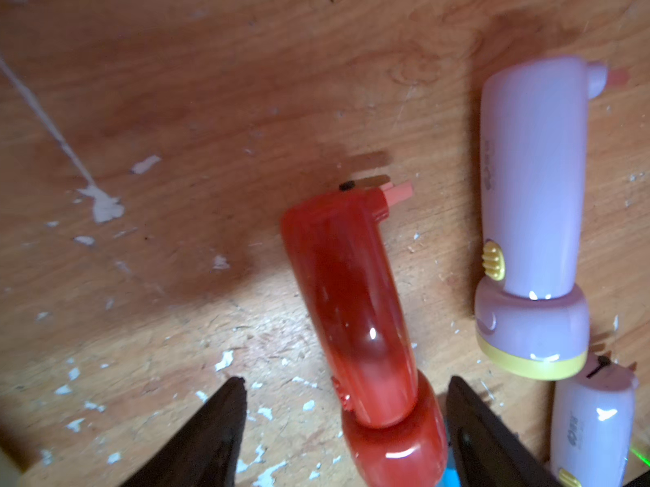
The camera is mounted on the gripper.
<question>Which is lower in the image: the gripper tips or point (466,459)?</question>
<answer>point (466,459)</answer>
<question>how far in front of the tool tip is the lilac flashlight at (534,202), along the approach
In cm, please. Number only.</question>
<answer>4.4</answer>
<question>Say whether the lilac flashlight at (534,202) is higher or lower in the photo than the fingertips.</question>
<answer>higher</answer>
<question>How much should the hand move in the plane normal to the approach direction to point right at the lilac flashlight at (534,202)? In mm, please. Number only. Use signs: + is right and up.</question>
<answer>78, 48</answer>
